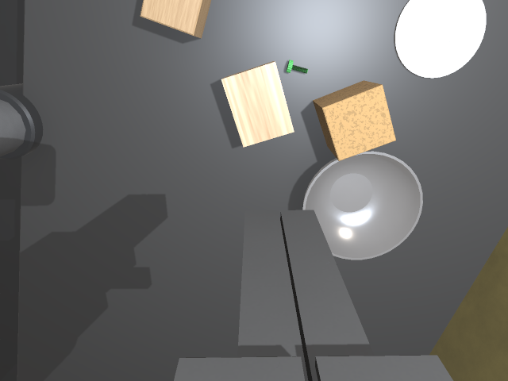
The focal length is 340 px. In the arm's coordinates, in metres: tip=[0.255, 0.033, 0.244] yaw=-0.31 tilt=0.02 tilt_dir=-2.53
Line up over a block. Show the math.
Block: pixel (258, 104)
Where the gripper would land: (265, 120)
Offset right in the picture ≈ -0.008 m
Offset up in the picture ≈ 0.017 m
Picture right, in the arm's axes = (cos(yaw), sin(yaw)) = (cos(-0.31), sin(-0.31)) = (0.952, -0.305)
Picture up, in the arm's axes = (-sin(yaw), cos(yaw)) = (0.305, 0.952)
Move = offset right × picture right + offset up × picture up = -0.008 × (0.952, -0.305) + 0.017 × (0.305, 0.952) = (-0.002, 0.019) m
New position = tip + move = (0.255, 0.033) + (-0.002, 0.019) = (0.253, 0.052) m
Length of the move = √((-0.002)² + 0.019²) = 0.019 m
Lined up already (within 0.02 m)? 0.019 < 0.02, so yes
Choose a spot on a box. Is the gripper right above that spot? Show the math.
Box: pixel (355, 119)
Where the gripper would land: (265, 120)
Offset right in the picture ≈ 0.097 m
Offset up in the picture ≈ 0.003 m
Picture right, in the arm's axes = (cos(yaw), sin(yaw)) = (cos(-0.31), sin(-0.31)) = (0.952, -0.305)
Picture up, in the arm's axes = (-sin(yaw), cos(yaw)) = (0.305, 0.952)
Move = offset right × picture right + offset up × picture up = 0.097 × (0.952, -0.305) + 0.003 × (0.305, 0.952) = (0.093, -0.027) m
New position = tip + move = (0.255, 0.033) + (0.093, -0.027) = (0.348, 0.006) m
Length of the move = √(0.093² + (-0.027)²) = 0.097 m
Lined up (within 0.02 m)? 0.097 ≥ 0.02, so no
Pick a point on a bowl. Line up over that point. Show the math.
Bowl: pixel (365, 204)
Where the gripper would land: (265, 120)
Offset right in the picture ≈ 0.140 m
Offset up in the picture ≈ -0.126 m
Picture right, in the arm's axes = (cos(yaw), sin(yaw)) = (cos(-0.31), sin(-0.31)) = (0.952, -0.305)
Picture up, in the arm's axes = (-sin(yaw), cos(yaw)) = (0.305, 0.952)
Move = offset right × picture right + offset up × picture up = 0.140 × (0.952, -0.305) + (-0.126) × (0.305, 0.952) = (0.095, -0.163) m
New position = tip + move = (0.255, 0.033) + (0.095, -0.163) = (0.350, -0.130) m
Length of the move = √(0.095² + (-0.163)²) = 0.189 m
Lined up already (within 0.02 m)? 0.189 ≥ 0.02, so no
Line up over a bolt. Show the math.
Bolt: pixel (295, 67)
Where the gripper would land: (265, 120)
Offset right in the picture ≈ 0.037 m
Offset up in the picture ≈ 0.054 m
Picture right, in the arm's axes = (cos(yaw), sin(yaw)) = (cos(-0.31), sin(-0.31)) = (0.952, -0.305)
Picture up, in the arm's axes = (-sin(yaw), cos(yaw)) = (0.305, 0.952)
Move = offset right × picture right + offset up × picture up = 0.037 × (0.952, -0.305) + 0.054 × (0.305, 0.952) = (0.052, 0.040) m
New position = tip + move = (0.255, 0.033) + (0.052, 0.040) = (0.307, 0.073) m
Length of the move = √(0.052² + 0.040²) = 0.066 m
Lined up already (within 0.02 m)? 0.066 ≥ 0.02, so no
